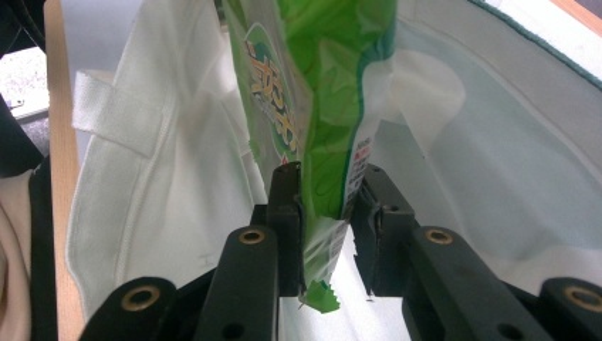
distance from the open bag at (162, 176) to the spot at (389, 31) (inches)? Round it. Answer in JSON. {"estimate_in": 6}
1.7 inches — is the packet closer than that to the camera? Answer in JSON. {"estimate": false}
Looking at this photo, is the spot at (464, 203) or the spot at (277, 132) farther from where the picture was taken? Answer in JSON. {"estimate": "spot at (464, 203)"}
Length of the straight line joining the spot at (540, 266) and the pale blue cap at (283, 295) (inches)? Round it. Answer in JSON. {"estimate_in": null}
